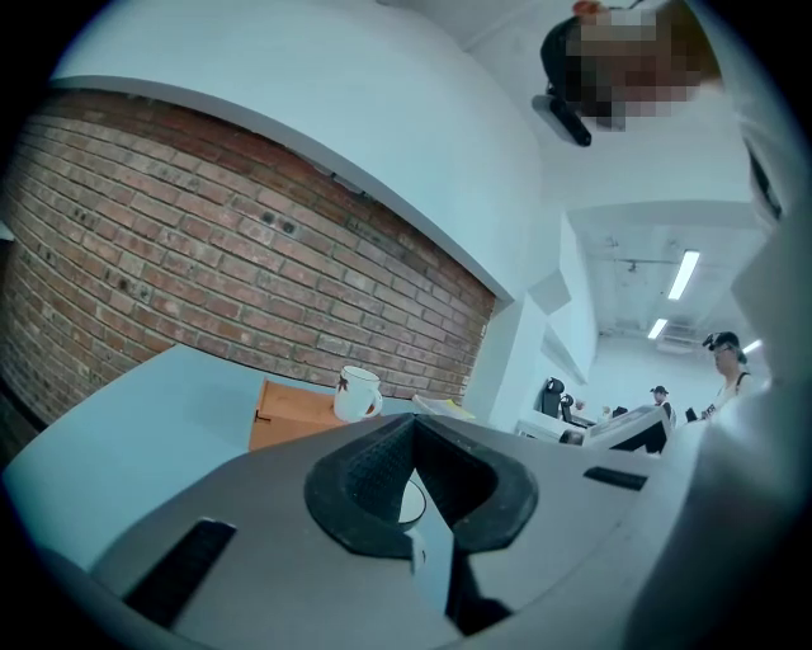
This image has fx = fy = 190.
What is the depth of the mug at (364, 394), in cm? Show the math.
Physical size ~ 8.2 cm
Edges: (335, 394), (381, 394)
Size in the image = 381 - 335 = 46 px
Distance from the camera = focal length * physical size / size in the image = 190 * 8.2 / 46 = 33.9 cm
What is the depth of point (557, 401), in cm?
181.0
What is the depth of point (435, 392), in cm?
89.5
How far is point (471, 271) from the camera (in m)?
0.850
